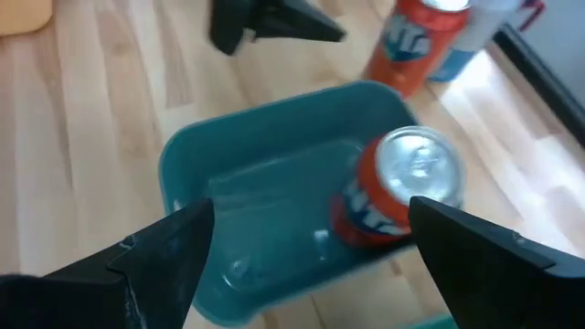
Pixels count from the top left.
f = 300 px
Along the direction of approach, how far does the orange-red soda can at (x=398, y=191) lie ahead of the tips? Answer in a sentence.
The forward offset of the orange-red soda can at (x=398, y=191) from the gripper's fingertips along the gripper's axis is 5.6 cm.
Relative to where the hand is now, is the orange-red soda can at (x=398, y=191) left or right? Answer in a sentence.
For alignment with the orange-red soda can at (x=398, y=191), the direction of travel is right.
